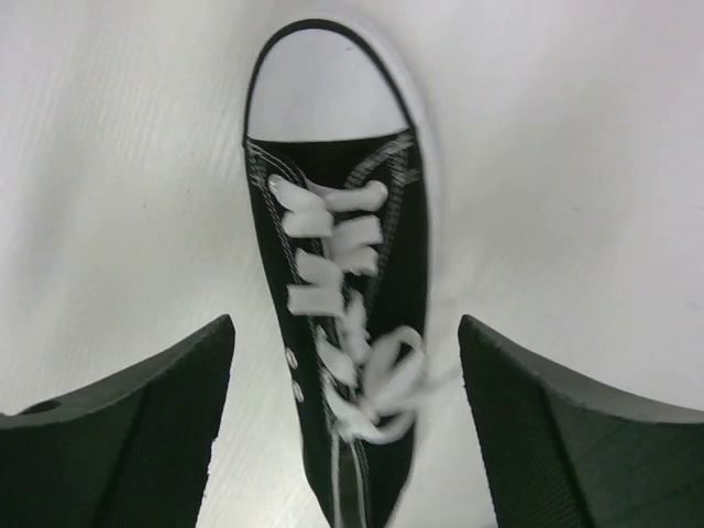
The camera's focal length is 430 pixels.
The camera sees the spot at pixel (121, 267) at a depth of 240 mm.
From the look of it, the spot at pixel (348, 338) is 186 mm from the camera.
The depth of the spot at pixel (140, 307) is 246 mm.
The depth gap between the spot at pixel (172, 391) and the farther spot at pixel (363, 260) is 94 mm.
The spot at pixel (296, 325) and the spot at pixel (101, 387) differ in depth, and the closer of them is the spot at pixel (101, 387).
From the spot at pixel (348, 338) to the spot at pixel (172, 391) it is 100 mm.
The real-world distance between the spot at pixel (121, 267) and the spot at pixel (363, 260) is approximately 145 mm.
